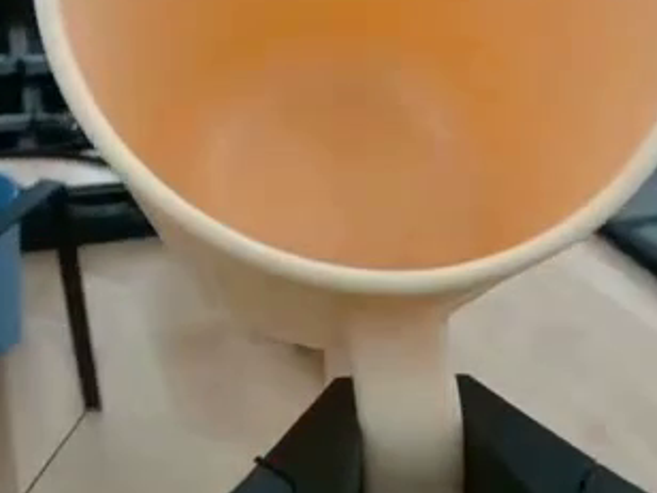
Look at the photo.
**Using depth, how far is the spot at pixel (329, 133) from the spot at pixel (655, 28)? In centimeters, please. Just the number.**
7.1

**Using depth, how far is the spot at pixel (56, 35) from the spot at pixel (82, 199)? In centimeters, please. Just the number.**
54.9

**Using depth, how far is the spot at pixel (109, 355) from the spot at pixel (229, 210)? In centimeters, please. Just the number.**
35.3

